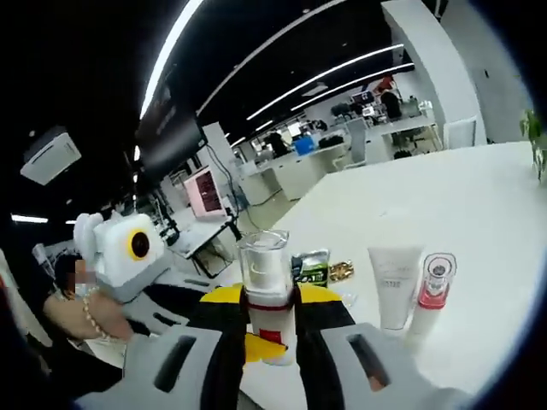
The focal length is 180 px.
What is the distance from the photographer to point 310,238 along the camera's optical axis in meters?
0.591

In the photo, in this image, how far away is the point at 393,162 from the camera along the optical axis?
33.20 inches

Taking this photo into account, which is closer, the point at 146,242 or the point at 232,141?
the point at 146,242

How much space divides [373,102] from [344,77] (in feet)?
4.036

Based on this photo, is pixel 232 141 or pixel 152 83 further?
pixel 232 141

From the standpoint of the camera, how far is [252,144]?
5157 millimetres

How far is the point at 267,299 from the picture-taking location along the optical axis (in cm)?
9.2

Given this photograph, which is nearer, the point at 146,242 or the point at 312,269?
the point at 146,242

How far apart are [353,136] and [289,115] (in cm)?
353.4

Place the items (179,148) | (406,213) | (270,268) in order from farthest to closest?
(179,148) > (406,213) > (270,268)

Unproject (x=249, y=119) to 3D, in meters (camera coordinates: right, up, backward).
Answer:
(-0.653, 2.585, -4.946)

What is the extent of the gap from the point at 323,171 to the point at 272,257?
113.50 inches

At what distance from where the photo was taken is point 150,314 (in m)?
0.102

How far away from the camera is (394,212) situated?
479mm

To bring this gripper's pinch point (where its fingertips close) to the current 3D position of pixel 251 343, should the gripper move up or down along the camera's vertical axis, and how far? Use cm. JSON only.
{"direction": "down", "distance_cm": 4.1}

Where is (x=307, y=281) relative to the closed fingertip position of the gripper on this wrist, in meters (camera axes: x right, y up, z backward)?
(0.078, -0.132, -0.285)

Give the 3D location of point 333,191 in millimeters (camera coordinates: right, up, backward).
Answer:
(316, 70, -873)

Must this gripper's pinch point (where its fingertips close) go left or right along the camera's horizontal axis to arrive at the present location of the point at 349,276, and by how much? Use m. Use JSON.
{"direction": "right", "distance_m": 0.167}

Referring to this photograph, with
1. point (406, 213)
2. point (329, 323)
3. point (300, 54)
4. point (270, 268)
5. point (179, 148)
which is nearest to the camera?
point (329, 323)

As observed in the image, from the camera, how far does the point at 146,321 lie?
9.5 centimetres

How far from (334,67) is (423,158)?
4.384 meters

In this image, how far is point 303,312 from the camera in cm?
7.7

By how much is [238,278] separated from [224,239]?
71.40 inches

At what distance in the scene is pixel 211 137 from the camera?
4306mm

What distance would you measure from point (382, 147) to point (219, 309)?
97.25 inches

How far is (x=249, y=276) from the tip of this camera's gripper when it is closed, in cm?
4.3

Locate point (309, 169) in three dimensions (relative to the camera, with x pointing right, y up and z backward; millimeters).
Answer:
(597, 555, -2705)
